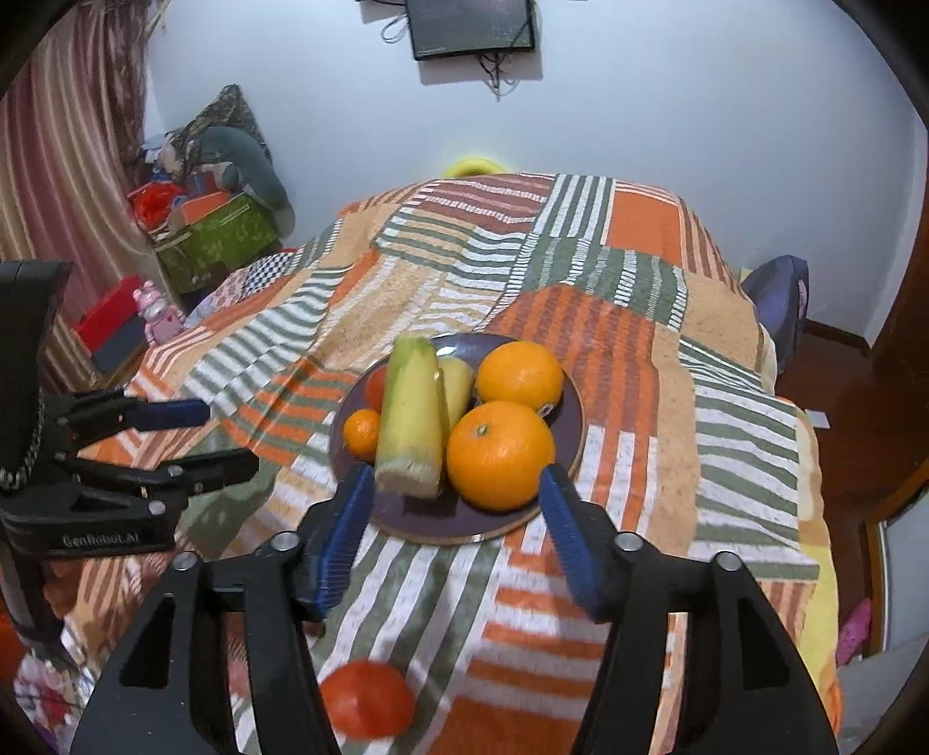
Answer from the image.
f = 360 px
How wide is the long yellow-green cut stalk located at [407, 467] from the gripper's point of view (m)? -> 0.036m
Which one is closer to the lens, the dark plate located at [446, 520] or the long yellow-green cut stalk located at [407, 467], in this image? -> The long yellow-green cut stalk
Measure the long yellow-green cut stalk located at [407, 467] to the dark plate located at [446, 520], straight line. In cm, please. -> 6.0cm
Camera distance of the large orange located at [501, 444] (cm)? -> 19.2cm
